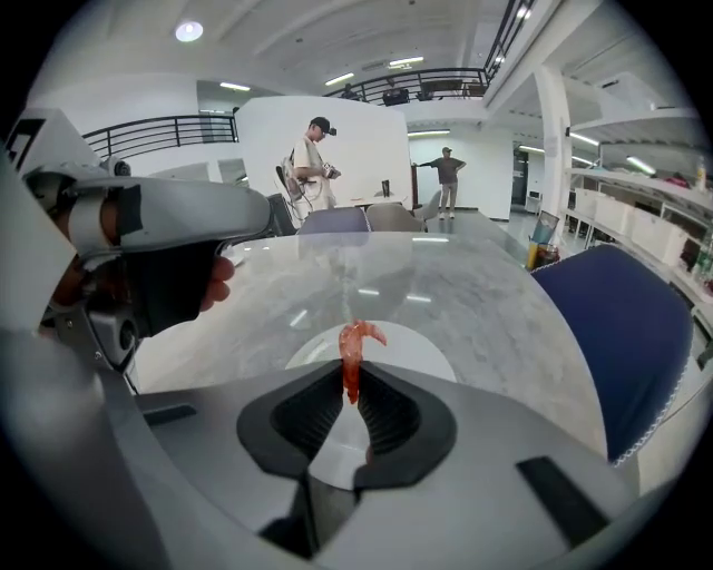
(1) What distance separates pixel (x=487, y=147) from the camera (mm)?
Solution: About 3208 millimeters.
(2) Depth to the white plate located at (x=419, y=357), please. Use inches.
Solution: Looks like 6.1 inches.
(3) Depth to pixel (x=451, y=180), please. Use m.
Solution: 3.243 meters from the camera.
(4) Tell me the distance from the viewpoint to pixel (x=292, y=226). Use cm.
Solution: About 358.9 centimeters.
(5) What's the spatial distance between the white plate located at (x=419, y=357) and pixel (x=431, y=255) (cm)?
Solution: Straight line: 26.9 centimeters.
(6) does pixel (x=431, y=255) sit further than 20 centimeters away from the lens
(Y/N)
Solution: Y
